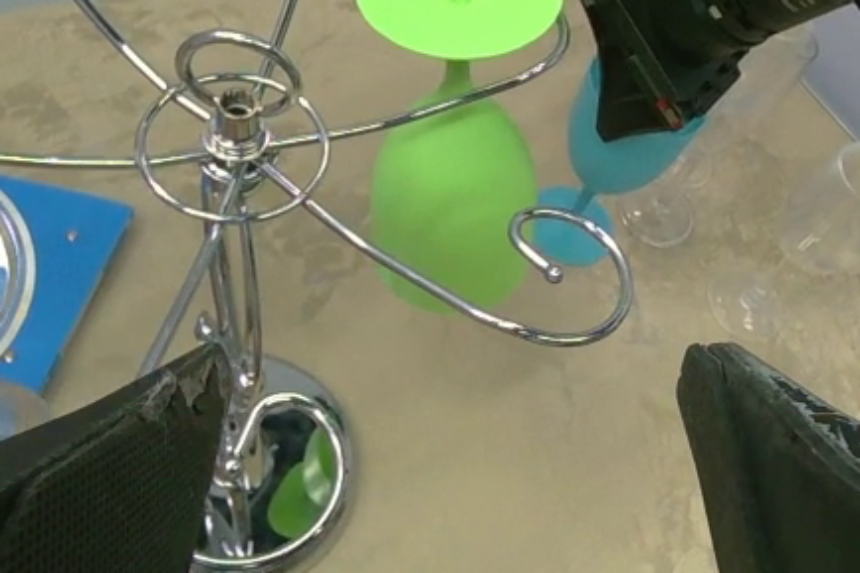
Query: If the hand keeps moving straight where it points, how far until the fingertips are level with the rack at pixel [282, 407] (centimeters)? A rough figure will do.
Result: Roughly 19 centimeters ahead of the tips.
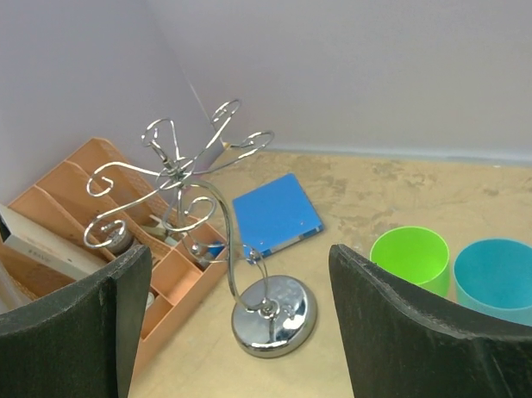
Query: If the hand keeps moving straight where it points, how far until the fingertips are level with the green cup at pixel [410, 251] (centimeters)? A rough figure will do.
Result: Roughly 16 centimeters ahead of the tips.
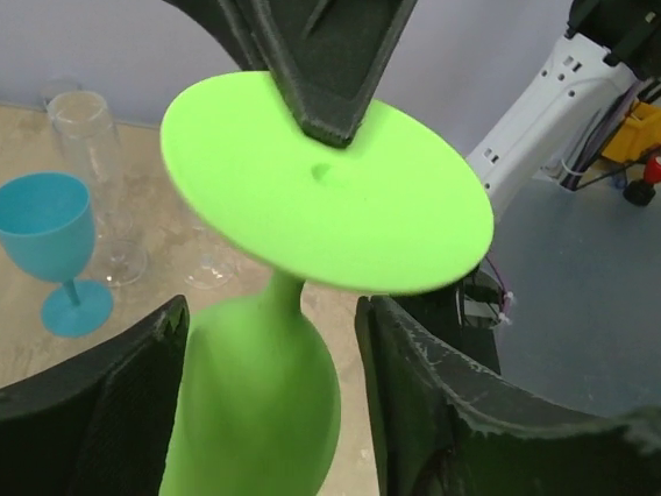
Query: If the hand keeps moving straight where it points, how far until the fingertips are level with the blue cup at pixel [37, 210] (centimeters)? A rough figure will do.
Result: Roughly 25 centimeters ahead of the tips.
